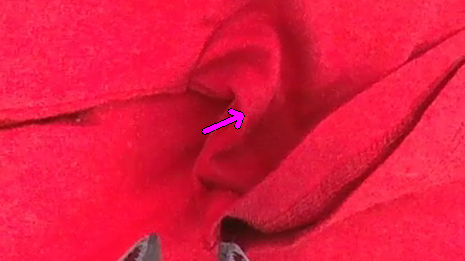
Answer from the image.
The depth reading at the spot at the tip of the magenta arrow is 169 millimeters.
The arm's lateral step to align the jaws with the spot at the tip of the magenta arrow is 15 millimeters right.
